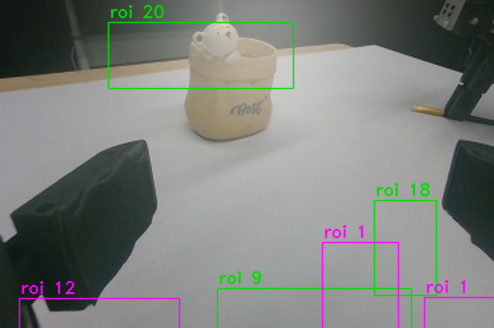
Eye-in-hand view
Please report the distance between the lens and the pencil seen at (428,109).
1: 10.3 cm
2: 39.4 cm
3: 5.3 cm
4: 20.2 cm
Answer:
2
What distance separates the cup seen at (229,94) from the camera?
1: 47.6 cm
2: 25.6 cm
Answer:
2
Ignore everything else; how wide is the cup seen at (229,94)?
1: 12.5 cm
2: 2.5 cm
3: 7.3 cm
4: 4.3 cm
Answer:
3
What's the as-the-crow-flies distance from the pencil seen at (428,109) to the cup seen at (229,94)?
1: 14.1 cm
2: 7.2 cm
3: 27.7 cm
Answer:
3
